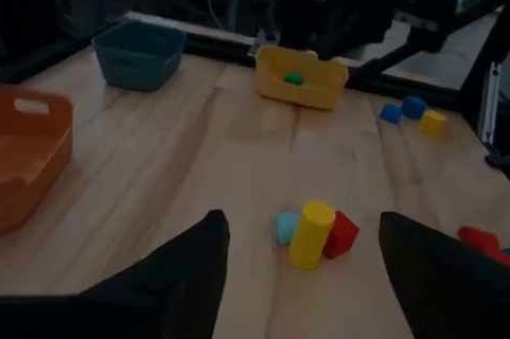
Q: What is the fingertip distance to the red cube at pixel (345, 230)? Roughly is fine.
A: 22 centimetres
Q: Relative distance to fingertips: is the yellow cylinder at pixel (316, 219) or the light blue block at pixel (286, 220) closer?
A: The yellow cylinder
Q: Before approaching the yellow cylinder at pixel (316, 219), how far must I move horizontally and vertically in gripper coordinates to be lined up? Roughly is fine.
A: Right 2 centimetres and down 8 centimetres
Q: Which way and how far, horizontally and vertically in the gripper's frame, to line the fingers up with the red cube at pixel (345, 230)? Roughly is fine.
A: Right 5 centimetres and down 10 centimetres
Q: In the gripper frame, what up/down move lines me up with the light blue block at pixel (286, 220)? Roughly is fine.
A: Down 10 centimetres
